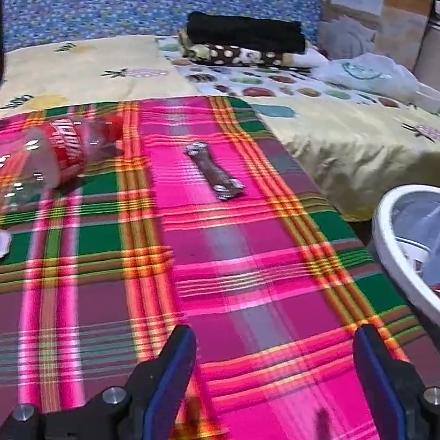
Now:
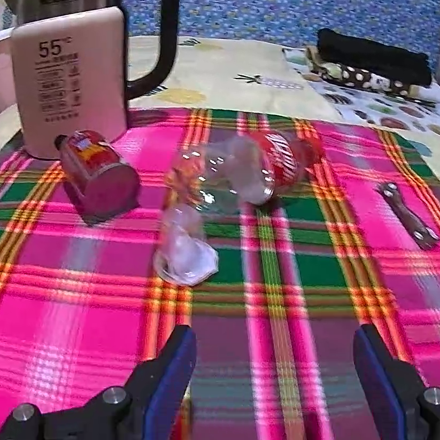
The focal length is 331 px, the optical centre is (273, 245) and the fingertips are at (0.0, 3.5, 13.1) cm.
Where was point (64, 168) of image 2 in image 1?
out of view
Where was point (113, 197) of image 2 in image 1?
out of view
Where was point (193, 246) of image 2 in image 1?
out of view
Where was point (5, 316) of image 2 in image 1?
out of view
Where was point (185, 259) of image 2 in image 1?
out of view
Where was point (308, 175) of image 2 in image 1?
[116, 151]
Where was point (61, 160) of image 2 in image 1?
out of view
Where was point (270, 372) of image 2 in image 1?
[35, 338]
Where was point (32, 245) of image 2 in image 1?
out of view
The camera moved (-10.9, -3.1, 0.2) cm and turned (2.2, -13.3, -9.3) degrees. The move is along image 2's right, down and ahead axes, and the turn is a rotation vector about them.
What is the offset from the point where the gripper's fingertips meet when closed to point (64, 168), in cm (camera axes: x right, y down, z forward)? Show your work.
In image 1: out of view, so can't triangulate
Estimated depth ~ 24.0 cm
Right of the camera ~ -18.1 cm
Down from the camera ~ -6.7 cm
Offset = (right, down, depth) - fingertips = (-18.1, -6.7, 24.0) - (0.0, 3.5, 13.1) = (-18.1, -10.2, 10.9) cm
Would closing now pinch that exact spot? no
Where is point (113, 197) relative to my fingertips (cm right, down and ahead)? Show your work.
In image 1: out of view, so can't triangulate
Estimated depth ~ 23.7 cm
Right of the camera ~ -12.6 cm
Down from the camera ~ -3.8 cm
Offset = (right, down, depth) - fingertips = (-12.6, -3.8, 23.7) - (0.0, 3.5, 13.1) = (-12.6, -7.3, 10.6) cm
Would closing now pinch that exact spot? no
